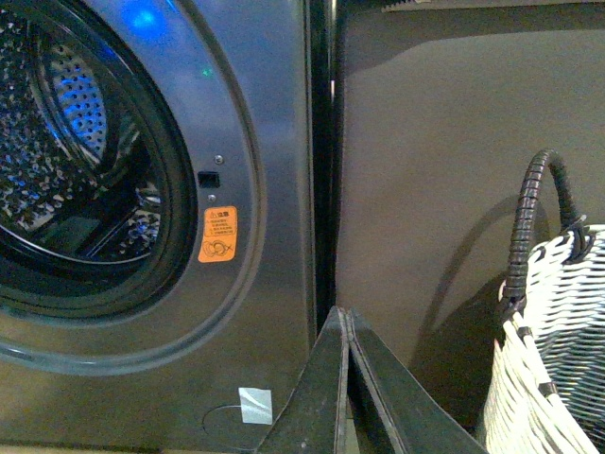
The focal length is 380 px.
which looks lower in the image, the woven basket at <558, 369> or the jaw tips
The woven basket at <558, 369> is lower in the image.
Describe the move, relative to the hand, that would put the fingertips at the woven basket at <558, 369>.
The woven basket at <558, 369> is 280 millimetres to the right, 276 millimetres down and 212 millimetres forward.
